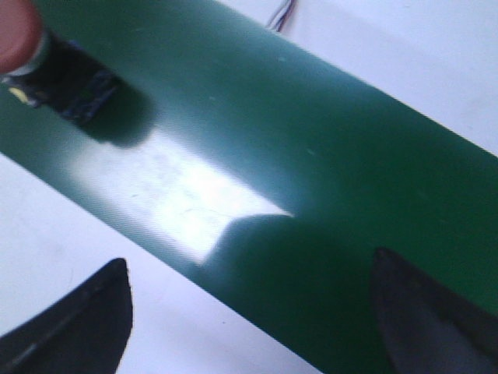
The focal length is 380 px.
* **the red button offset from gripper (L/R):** 8.4 centimetres to the left
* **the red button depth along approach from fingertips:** 5.3 centimetres
